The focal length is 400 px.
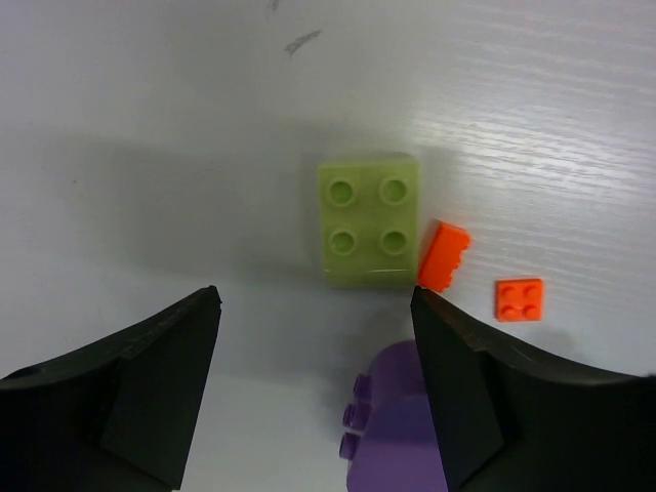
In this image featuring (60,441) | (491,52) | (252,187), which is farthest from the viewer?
(252,187)

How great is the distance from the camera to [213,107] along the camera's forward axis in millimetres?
140

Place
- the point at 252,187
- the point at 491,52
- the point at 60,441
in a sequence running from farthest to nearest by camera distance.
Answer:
the point at 252,187 > the point at 491,52 > the point at 60,441

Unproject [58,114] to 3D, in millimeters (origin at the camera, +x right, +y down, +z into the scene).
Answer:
(-101, -49, 146)

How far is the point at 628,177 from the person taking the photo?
0.133 meters

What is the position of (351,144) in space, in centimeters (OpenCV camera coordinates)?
(0.7, -3.5, 13.9)

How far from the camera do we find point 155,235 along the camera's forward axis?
158 millimetres

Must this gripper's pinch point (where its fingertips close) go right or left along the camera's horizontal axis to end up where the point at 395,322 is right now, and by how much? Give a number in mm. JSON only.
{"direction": "right", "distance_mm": 32}

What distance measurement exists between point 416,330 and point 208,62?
117mm

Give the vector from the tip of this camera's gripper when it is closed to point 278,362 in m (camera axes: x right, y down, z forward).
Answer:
(-0.016, 0.031, 0.022)

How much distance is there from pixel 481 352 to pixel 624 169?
0.095m

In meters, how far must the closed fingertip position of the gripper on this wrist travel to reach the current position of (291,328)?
0.024

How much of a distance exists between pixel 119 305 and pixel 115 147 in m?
0.067

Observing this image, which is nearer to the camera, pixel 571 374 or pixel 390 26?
pixel 571 374

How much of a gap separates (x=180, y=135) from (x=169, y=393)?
89 millimetres

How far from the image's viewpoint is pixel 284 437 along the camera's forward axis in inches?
7.23

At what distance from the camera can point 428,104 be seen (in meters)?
0.132

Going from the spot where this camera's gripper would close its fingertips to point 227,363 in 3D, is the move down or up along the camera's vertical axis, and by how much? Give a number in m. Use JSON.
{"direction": "down", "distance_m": 0.032}

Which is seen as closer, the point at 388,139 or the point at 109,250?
the point at 388,139

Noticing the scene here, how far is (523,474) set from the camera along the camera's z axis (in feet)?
0.225

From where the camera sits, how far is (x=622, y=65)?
123mm

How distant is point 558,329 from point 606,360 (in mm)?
24

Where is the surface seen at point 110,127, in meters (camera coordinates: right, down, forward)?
(-0.081, -0.044, 0.146)

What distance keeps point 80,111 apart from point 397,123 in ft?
0.376

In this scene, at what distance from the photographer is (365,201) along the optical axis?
127 millimetres

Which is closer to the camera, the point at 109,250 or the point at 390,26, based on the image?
the point at 390,26

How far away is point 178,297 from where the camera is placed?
166 mm
